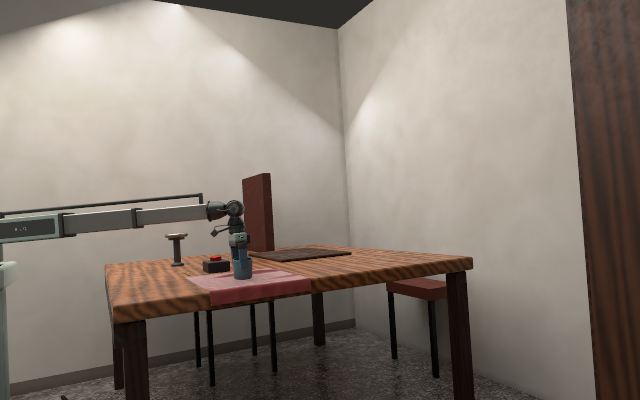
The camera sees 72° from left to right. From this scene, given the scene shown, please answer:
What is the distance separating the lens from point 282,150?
3561 mm

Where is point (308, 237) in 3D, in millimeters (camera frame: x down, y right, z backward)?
(310, -95, -3625)

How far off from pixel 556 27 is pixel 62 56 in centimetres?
292.3

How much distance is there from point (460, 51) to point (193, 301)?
2.08 metres

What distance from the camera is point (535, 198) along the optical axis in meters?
2.19

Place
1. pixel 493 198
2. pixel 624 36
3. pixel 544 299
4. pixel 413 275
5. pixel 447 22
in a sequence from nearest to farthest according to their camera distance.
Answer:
1. pixel 624 36
2. pixel 413 275
3. pixel 544 299
4. pixel 493 198
5. pixel 447 22

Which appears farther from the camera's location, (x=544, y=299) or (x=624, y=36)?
(x=544, y=299)

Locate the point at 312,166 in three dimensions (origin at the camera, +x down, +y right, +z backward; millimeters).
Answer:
(-280, -63, -3677)

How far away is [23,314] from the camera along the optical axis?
2.72 meters

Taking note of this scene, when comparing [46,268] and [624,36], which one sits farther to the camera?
[46,268]

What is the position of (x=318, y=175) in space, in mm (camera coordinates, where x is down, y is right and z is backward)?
(-206, -13, -3698)

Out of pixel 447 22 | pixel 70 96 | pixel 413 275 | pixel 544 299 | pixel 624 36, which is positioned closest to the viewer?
pixel 624 36

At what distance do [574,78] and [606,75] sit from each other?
4.39 inches

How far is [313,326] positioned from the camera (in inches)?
131.56

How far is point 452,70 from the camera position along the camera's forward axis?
2.66 m

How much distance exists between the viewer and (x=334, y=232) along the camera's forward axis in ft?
12.26

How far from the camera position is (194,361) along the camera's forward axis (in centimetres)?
312.2

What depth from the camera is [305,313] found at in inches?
140.82

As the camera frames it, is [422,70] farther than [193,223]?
No

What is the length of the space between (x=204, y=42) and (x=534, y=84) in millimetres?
2332

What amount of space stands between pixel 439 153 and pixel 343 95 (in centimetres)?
131.9

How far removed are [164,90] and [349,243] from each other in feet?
6.27

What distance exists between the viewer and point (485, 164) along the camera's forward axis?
96.93 inches
